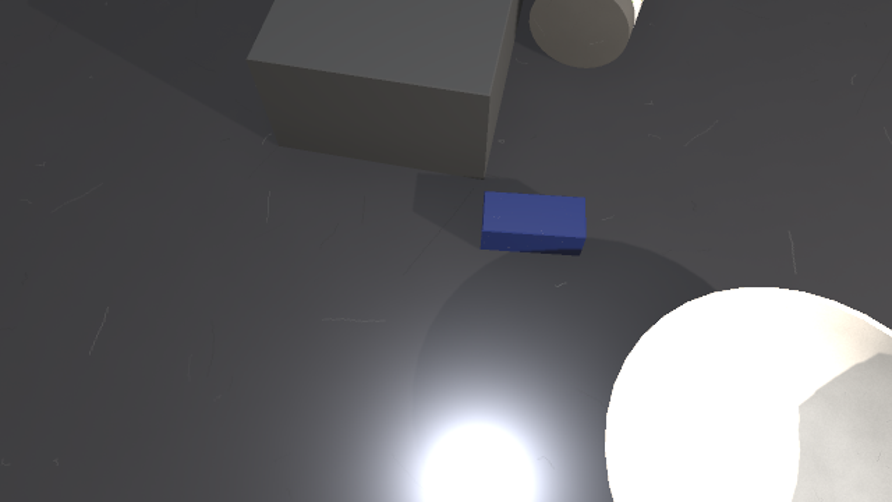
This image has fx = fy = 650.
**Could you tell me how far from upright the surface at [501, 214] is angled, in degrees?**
90

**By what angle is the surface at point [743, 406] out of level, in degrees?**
5

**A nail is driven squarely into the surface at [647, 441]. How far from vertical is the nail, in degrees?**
41

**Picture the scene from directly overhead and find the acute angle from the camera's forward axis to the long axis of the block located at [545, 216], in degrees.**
84

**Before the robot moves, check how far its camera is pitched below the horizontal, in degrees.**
61

